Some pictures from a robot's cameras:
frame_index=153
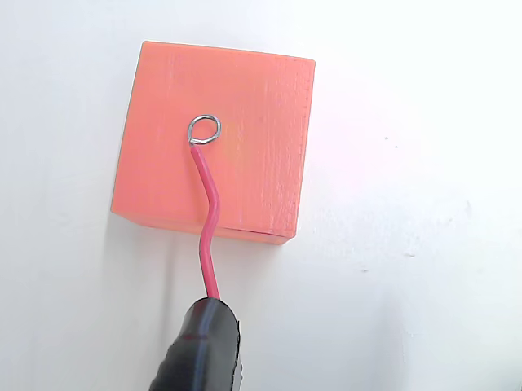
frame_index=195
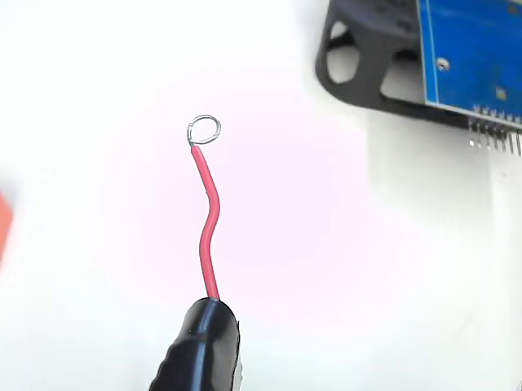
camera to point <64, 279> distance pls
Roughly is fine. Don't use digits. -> Twelve inches.
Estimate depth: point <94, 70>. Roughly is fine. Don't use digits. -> Fifteen inches.
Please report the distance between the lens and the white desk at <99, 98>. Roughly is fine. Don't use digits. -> Fifteen inches.
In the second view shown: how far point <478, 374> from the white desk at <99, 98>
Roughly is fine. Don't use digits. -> Twelve inches.
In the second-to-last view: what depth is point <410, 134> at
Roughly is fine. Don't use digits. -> Eight inches.
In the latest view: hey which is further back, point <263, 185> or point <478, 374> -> Point <263, 185>.
